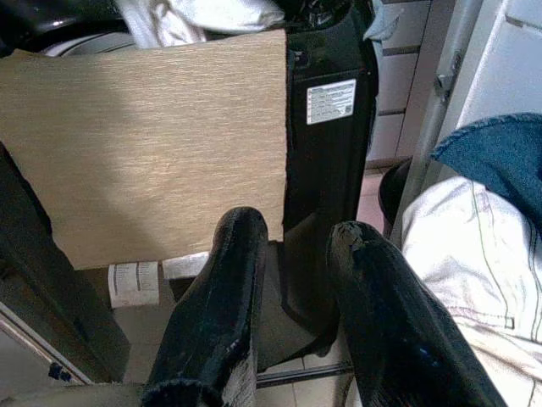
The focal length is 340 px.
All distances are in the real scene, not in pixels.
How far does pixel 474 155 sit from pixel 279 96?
0.720 ft

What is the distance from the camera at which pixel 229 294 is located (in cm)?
6.3

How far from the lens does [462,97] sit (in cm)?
38.7

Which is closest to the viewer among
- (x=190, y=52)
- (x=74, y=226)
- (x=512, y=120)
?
(x=512, y=120)

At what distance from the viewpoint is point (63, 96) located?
0.367m

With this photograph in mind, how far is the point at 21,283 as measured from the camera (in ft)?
1.734

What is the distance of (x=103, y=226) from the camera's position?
467 mm

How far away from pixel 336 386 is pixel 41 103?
69.2cm

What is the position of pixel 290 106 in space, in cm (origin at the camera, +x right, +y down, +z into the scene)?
(2.1, -11.5, 42.2)

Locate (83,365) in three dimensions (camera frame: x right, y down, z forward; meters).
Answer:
(-0.398, 0.346, 0.705)

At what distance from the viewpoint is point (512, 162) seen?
28.7cm

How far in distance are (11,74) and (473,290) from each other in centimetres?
48.5

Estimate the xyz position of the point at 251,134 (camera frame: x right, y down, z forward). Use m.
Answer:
(-0.026, -0.080, 0.422)

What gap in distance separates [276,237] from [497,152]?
31.0 centimetres

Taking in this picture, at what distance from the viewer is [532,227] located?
299 millimetres

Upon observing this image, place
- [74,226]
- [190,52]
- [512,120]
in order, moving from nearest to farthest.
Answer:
[512,120], [190,52], [74,226]

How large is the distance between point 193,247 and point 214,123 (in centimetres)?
19.4

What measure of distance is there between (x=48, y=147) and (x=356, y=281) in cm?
43.5

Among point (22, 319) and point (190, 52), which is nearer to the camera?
point (190, 52)

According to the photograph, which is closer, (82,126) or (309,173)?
(82,126)

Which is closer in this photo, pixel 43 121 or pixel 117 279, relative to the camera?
pixel 43 121

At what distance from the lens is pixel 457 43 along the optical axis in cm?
37.8

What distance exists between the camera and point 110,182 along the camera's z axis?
1.412 feet
